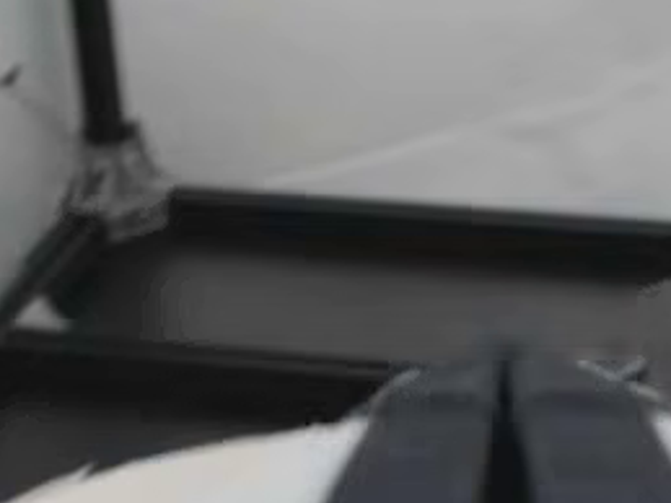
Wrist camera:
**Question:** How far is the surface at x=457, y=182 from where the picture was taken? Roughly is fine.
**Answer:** Around 0.85 meters.

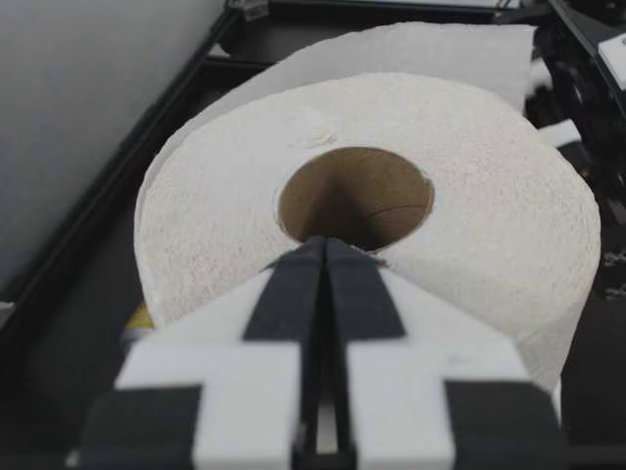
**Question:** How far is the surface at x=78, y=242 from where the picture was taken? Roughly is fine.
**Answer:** Around 0.46 meters.

